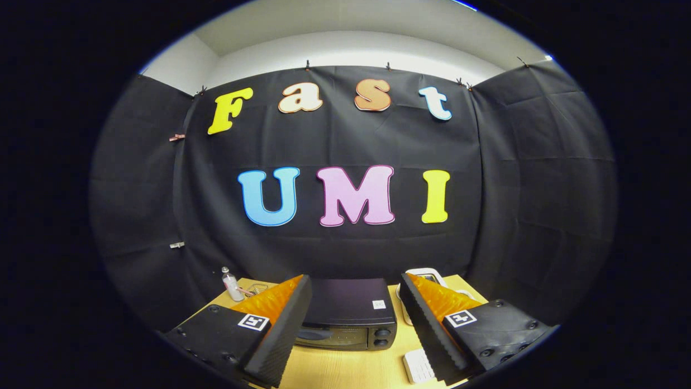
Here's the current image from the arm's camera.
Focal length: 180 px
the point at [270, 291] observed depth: 10.6 cm
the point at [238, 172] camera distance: 86.9 cm
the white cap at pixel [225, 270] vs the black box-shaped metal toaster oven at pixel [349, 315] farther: the white cap
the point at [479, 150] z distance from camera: 90.7 cm
